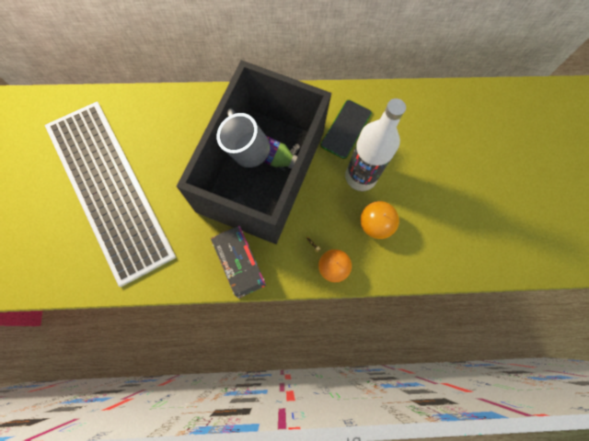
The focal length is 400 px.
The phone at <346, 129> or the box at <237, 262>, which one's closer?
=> The box is nearer the lens.
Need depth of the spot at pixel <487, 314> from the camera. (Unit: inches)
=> Its depth is about 62.0 inches.
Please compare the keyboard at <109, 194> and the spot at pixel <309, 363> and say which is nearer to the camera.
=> The nearer one is the keyboard at <109, 194>.
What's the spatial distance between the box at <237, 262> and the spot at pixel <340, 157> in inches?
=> Estimated: 14.0 inches.
